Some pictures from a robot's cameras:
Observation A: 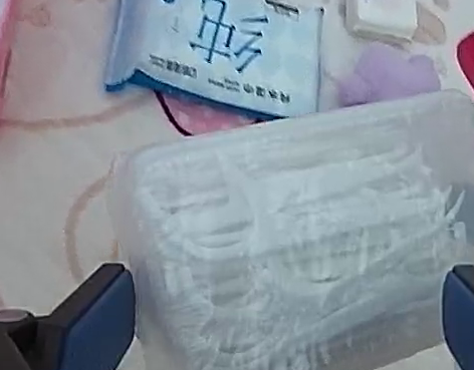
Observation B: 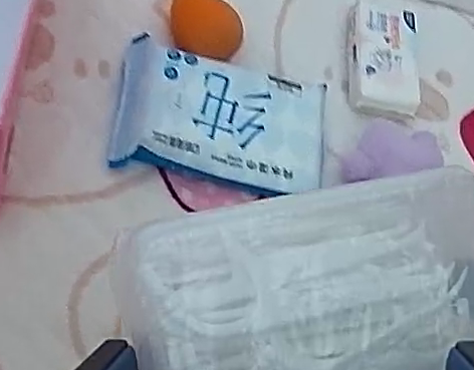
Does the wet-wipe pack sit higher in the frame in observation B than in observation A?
no
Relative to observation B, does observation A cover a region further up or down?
down
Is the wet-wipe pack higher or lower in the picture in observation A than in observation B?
higher
